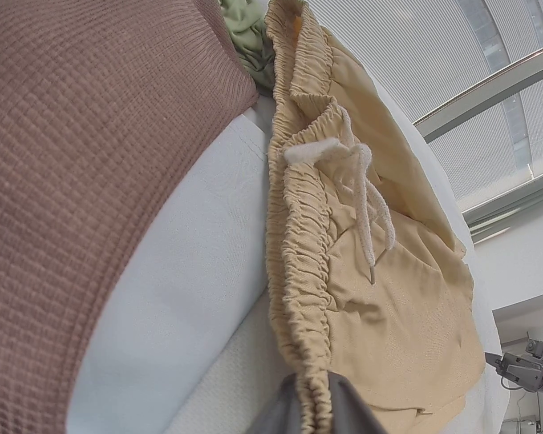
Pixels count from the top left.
<question>Estimate the distance from the camera to the spot at pixel <361, 180>. Answer in centimeters. Tell me briefly.</question>
<answer>11.9 centimeters.</answer>
<question>Estimate the distance from the camera to the spot at pixel <506, 330>. Answer in centimeters. Tell me briefly.</question>
<answer>138.1 centimeters.</answer>
<question>Estimate the distance from the camera to the spot at pixel <167, 293>. Answer in centimeters. Tell me briefly.</question>
<answer>6.8 centimeters.</answer>
<question>Estimate the distance from the camera to the spot at pixel <222, 378>. Answer in centimeters. Tell me briefly.</question>
<answer>7.4 centimeters.</answer>
<question>Estimate the distance from the camera to the spot at pixel <213, 276>. Answer in centimeters. Tell me briefly.</question>
<answer>8.2 centimeters.</answer>
<question>Estimate the distance from the camera to the spot at pixel <407, 78>. Answer in centimeters. Tell me briefly.</question>
<answer>107.7 centimeters.</answer>
<question>Distance, the spot at pixel <213, 276> to the spot at pixel <167, 293>? Answer in centimeters. Tell me briefly.</question>
<answer>Looks like 1.9 centimeters.</answer>
